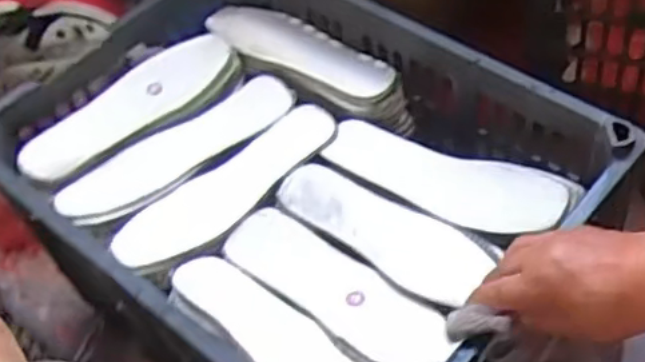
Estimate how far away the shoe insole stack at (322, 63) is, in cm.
79.9
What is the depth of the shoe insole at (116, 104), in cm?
74.8
